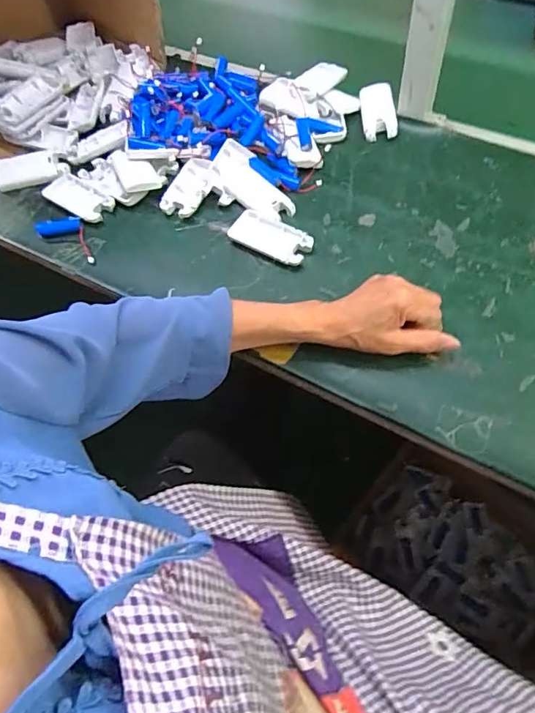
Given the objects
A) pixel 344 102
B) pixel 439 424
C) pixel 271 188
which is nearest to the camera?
pixel 439 424

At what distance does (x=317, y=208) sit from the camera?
586 millimetres

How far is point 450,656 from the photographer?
1.950 feet

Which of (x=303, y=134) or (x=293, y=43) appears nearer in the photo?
(x=303, y=134)

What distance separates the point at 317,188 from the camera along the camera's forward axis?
1.978 feet

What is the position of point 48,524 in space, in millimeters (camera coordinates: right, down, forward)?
(-111, 84, 263)

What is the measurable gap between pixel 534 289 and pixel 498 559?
0.610 meters

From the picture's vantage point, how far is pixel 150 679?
241 mm

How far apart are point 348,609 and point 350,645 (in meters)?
0.045

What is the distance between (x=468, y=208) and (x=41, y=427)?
0.499m

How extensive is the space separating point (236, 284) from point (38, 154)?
34.2 cm

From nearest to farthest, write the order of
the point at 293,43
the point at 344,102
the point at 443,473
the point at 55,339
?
the point at 55,339, the point at 344,102, the point at 293,43, the point at 443,473

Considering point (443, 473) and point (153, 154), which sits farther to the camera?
point (443, 473)

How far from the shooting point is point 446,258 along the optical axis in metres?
0.538

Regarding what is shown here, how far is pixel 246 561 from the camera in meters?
0.536

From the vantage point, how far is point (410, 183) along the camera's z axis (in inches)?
23.46

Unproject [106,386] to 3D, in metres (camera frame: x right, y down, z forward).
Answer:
(-0.136, 0.024, 0.429)

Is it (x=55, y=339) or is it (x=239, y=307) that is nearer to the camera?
(x=55, y=339)

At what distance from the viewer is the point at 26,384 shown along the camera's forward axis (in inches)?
13.41

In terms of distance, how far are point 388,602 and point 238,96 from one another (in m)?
0.681

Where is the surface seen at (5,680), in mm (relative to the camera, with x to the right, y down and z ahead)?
(-104, 128, 211)

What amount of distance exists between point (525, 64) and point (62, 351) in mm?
755

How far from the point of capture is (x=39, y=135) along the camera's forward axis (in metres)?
0.673
